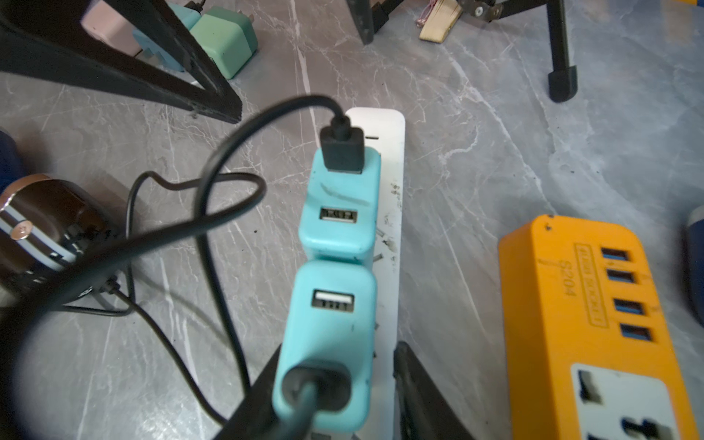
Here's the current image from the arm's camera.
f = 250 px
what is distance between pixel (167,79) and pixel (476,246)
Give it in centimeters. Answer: 17.1
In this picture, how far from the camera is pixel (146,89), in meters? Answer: 0.089
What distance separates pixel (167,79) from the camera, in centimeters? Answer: 9.4
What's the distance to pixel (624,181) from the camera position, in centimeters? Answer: 16.1
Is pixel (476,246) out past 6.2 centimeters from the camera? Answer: Yes
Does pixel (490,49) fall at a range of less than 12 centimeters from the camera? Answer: No
